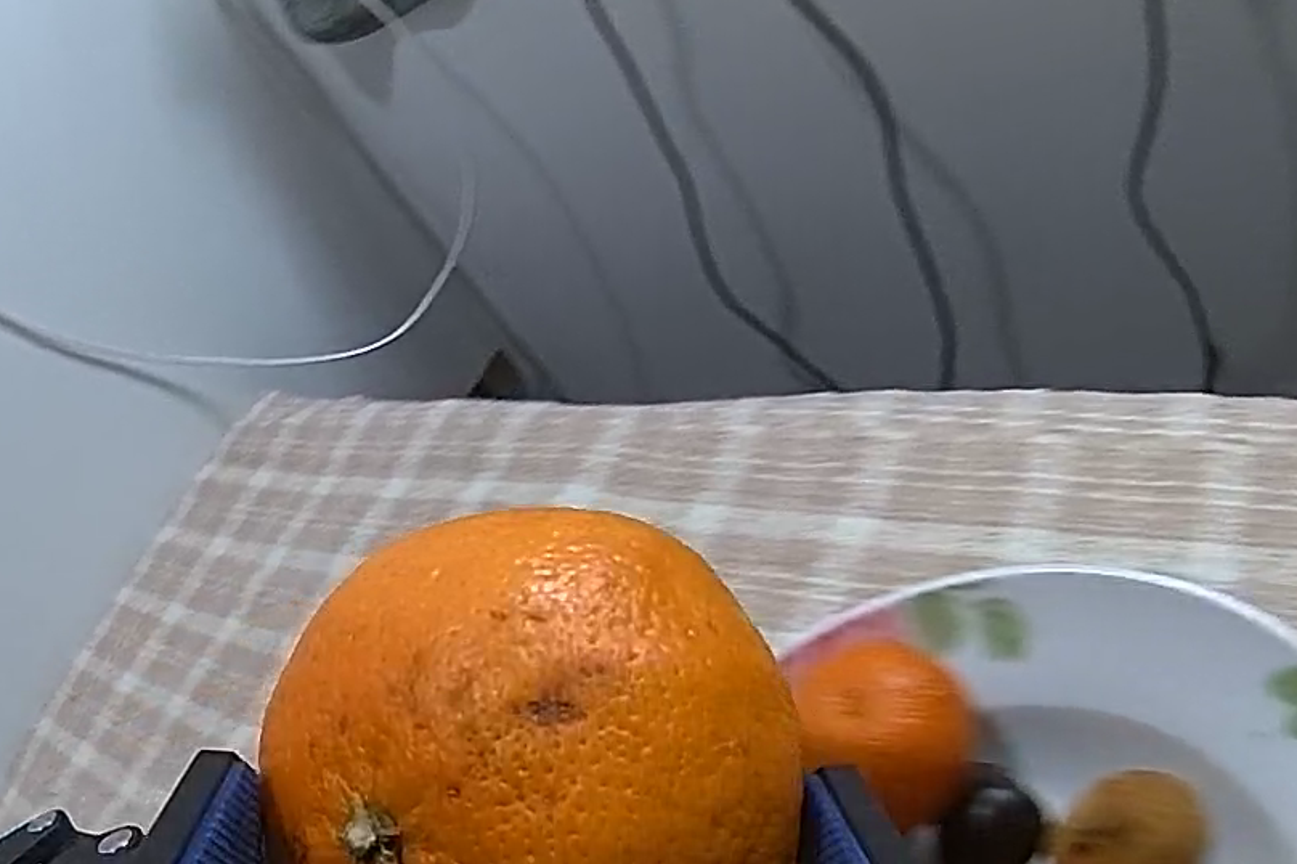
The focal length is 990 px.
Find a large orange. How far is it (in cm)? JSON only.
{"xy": [530, 744], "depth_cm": 9.5}
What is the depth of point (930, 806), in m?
0.162
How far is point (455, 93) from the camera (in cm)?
49.6
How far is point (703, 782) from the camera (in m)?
0.096
